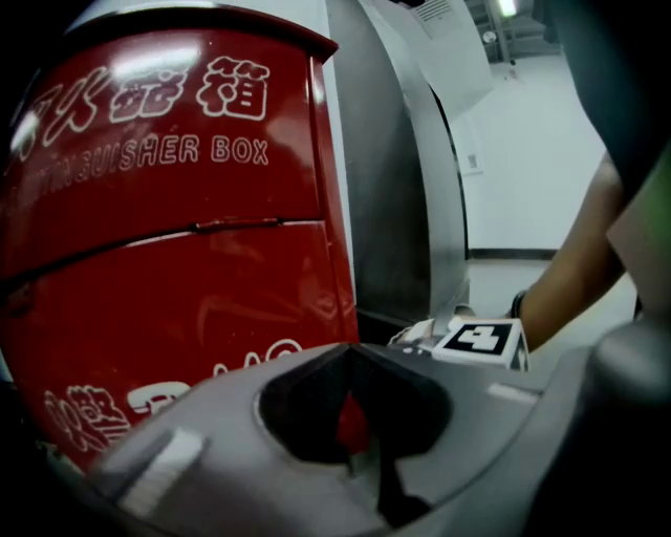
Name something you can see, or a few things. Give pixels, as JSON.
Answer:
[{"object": "box", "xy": [169, 242]}]

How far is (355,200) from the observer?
0.376m

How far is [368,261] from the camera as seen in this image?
1.238ft

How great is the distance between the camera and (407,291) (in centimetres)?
30.7

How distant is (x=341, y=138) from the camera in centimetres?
36.6

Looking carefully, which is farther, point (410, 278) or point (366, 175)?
point (366, 175)

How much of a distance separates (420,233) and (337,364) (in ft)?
0.862

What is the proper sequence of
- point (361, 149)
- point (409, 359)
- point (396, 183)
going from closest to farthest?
1. point (409, 359)
2. point (396, 183)
3. point (361, 149)

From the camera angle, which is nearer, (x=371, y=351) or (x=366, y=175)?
(x=371, y=351)

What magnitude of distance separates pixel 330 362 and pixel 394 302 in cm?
28.2

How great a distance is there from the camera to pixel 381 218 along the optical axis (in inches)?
13.00

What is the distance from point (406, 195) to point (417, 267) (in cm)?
14.1

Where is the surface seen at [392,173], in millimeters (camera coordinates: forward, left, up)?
(287, -105, 189)

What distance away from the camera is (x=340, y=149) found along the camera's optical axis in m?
0.370

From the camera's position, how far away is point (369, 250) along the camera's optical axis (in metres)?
0.370

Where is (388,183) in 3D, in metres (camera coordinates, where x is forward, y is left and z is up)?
(0.299, -0.098, 0.173)

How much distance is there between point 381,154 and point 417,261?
24.2 centimetres

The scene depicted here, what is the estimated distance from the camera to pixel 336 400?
0.277 ft
